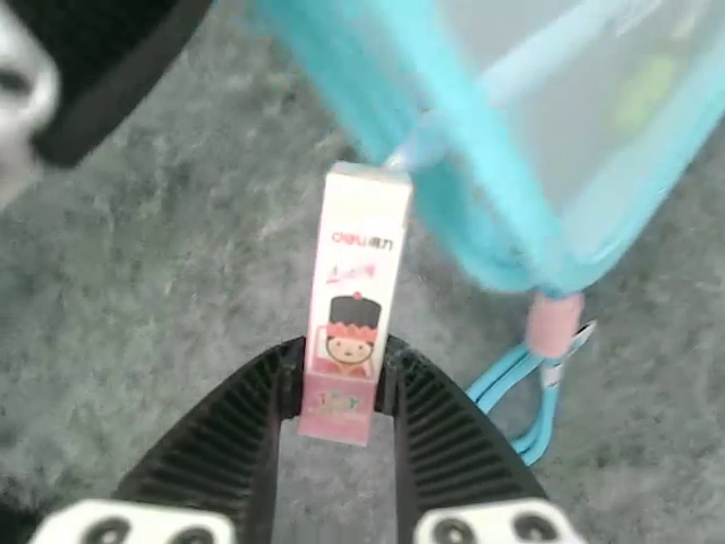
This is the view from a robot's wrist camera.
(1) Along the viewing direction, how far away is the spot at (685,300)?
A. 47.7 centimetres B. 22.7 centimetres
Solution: B. 22.7 centimetres
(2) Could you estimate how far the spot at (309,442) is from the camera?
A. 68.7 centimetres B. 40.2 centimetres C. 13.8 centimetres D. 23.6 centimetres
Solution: D. 23.6 centimetres
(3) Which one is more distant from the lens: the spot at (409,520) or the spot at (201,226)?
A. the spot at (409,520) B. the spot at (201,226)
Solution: B. the spot at (201,226)
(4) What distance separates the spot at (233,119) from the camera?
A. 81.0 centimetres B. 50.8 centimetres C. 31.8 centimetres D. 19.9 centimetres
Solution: D. 19.9 centimetres
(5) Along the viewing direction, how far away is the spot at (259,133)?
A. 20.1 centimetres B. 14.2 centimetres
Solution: A. 20.1 centimetres
